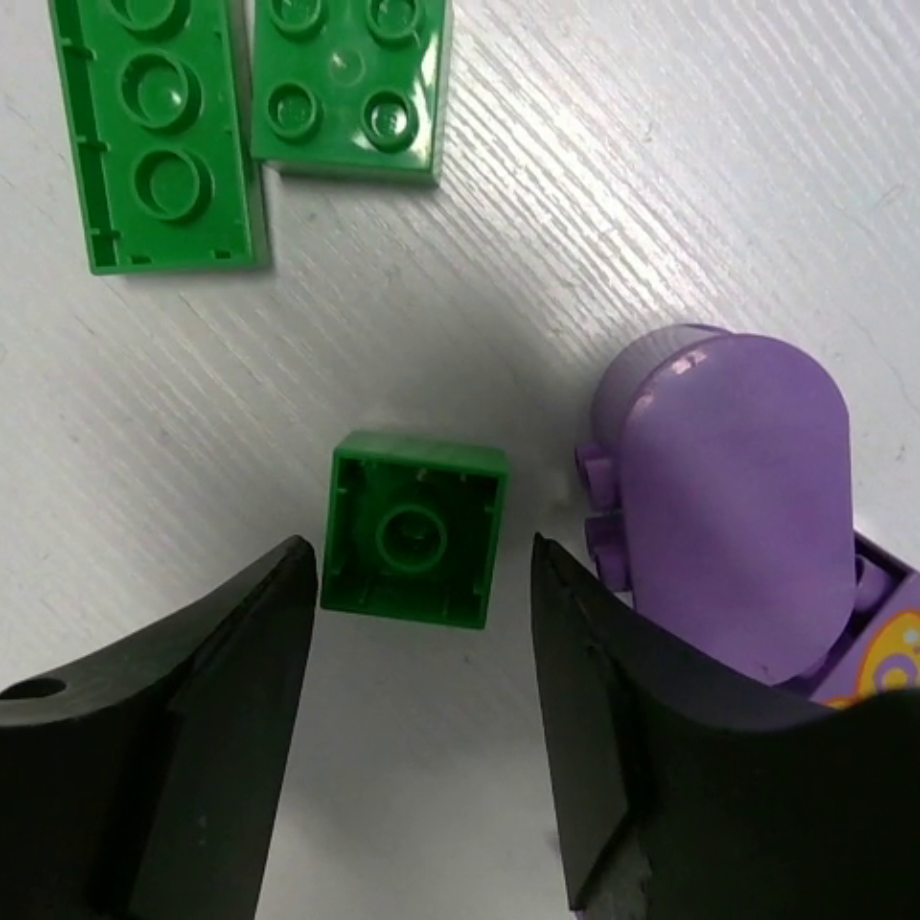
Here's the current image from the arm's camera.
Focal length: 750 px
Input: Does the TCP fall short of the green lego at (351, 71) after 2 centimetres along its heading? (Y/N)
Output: Y
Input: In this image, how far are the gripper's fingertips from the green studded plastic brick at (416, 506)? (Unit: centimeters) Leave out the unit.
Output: 1.6
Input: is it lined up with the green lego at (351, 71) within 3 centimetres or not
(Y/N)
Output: N
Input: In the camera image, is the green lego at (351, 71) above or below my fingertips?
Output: above
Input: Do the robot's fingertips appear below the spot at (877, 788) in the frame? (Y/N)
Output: N
